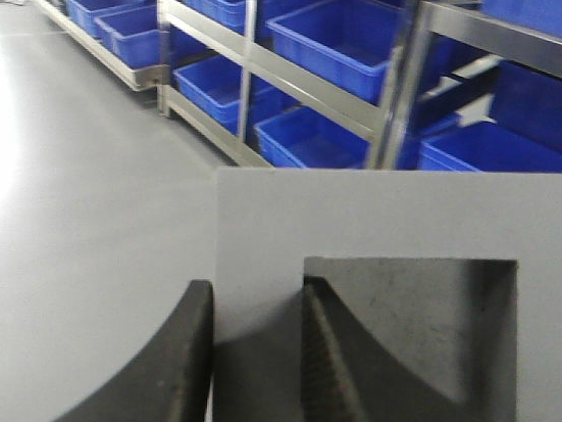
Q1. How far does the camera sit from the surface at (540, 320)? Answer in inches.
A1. 6.9in

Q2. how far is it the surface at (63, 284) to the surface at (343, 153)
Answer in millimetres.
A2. 1081mm

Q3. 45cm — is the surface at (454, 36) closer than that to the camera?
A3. No

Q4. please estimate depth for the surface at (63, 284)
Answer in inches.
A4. 57.4in

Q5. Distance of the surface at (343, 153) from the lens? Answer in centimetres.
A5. 192.6cm

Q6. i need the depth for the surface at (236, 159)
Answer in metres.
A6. 2.022m

